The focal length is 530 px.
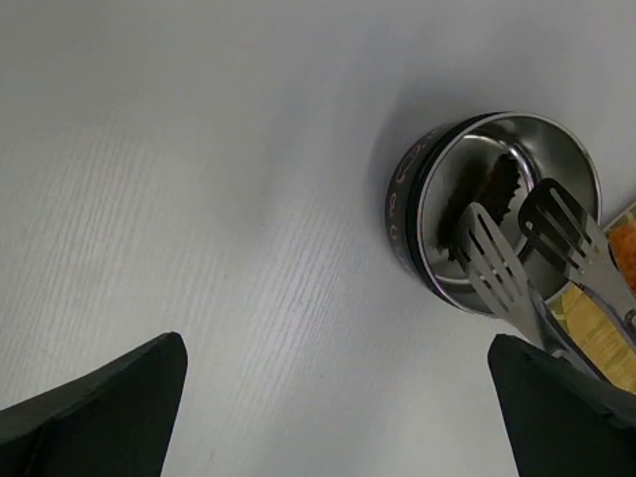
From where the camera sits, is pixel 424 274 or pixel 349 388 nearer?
pixel 424 274

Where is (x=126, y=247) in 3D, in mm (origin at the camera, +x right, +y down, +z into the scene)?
(-113, 6, 317)

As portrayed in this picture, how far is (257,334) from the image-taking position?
0.339 meters

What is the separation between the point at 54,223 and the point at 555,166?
29.9cm

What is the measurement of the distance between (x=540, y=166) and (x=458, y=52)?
0.090 metres

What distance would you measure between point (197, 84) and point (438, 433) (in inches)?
11.28

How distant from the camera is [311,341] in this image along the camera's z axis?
34.6cm

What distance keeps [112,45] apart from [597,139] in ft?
1.045

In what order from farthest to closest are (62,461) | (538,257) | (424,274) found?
(538,257), (424,274), (62,461)

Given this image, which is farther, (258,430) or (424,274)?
(258,430)

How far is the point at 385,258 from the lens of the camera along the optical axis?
34.8cm

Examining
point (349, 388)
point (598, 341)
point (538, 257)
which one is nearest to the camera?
point (538, 257)

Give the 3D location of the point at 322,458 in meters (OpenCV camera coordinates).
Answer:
(0.003, 0.155, 0.360)

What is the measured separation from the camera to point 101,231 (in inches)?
12.33

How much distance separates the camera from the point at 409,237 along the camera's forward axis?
0.301 meters

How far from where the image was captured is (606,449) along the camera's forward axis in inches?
3.18

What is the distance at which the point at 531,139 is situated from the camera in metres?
0.321

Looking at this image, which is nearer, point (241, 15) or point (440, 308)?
point (241, 15)

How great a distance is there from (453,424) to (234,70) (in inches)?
11.19

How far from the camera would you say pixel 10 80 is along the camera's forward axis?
29.5 centimetres

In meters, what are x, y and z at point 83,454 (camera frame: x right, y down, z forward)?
(-0.041, 0.038, 0.090)

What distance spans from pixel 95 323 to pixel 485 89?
0.937 feet

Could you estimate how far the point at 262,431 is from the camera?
13.74 inches
